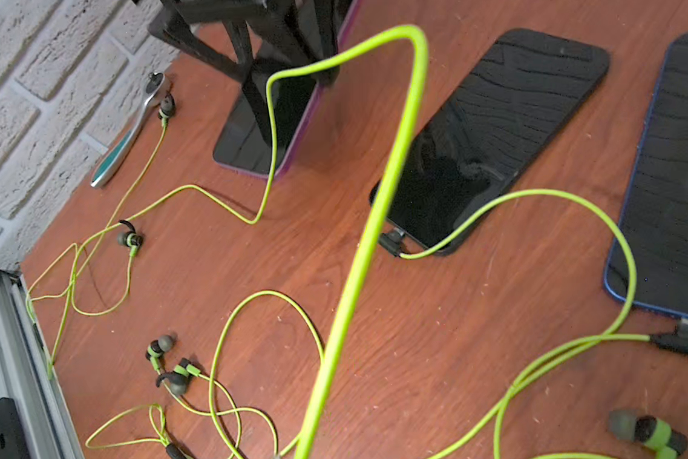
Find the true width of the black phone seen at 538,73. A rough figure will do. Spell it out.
Sixty-eight millimetres

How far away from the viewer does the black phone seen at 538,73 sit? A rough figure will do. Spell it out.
Two hundred forty-eight millimetres

